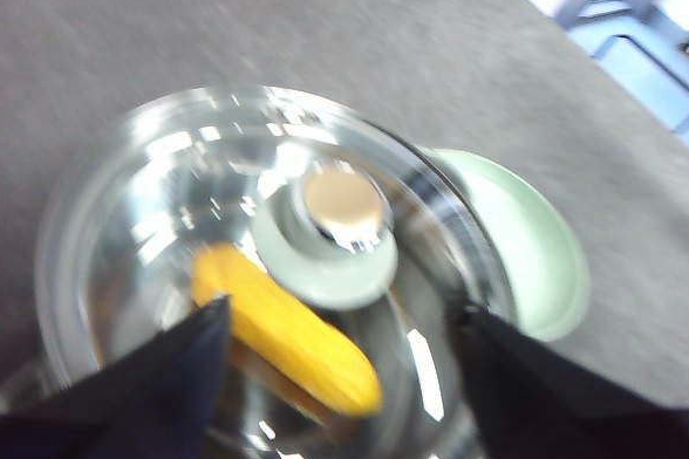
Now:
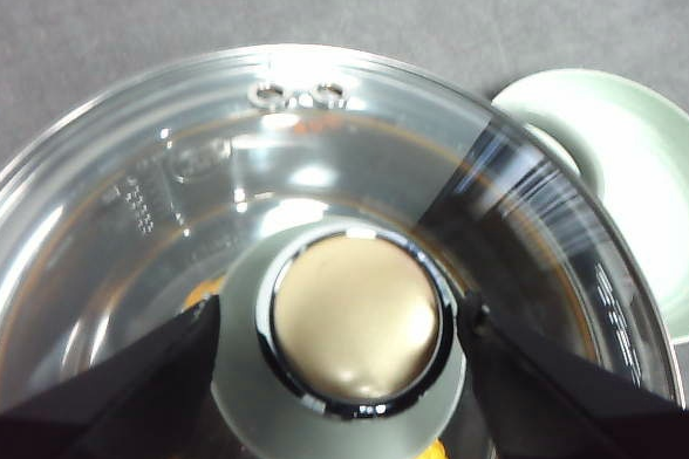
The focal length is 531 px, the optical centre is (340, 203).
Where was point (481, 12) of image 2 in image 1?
[393, 108]
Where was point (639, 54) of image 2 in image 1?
[502, 149]
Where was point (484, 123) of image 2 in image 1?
[402, 150]
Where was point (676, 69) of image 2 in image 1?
[528, 162]
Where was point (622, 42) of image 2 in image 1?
[491, 140]
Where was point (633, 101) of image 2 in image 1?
[498, 176]
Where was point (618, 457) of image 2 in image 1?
on the gripper
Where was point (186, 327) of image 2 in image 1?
on the gripper
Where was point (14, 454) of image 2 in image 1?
on the gripper
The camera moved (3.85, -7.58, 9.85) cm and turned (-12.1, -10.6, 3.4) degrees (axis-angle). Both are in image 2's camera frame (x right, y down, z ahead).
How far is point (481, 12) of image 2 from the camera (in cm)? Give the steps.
Same point in image 1: (393, 108)
Lens distortion: small
Without the rotation = (393, 108) rotated by (12.1, 10.6, -3.4) degrees = (493, -27)
Disparity in y = -27 − 12 = -39 px
Pixels from centre = -27 − 203 = -230 px
Depth = (focal length × move down − pixels from centre × move ahead) ÷ disparity = (531 × (-7.58) − (-230) × 9.85) ÷ (-39) = (-4024.98 − (-2265.5)) ÷ (-39) = -1759.48 ÷ (-39) = 45.1 cm
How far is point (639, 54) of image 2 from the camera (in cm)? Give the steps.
Same point in image 1: (502, 149)
Lens distortion: small
Without the rotation = (502, 149) rotated by (12.1, 10.6, -3.4) degrees = (621, 8)
Disparity in y = 8 − 54 = -46 px
Pixels from centre = 8 − 203 = -195 px
Depth = (focal length × move down − pixels from centre × move ahead) ÷ disparity = (531 × (-7.58) − (-195) × 9.85) ÷ (-46) = (-4024.98 − (-1920.75)) ÷ (-46) = -2104.23 ÷ (-46) = 45.7 cm
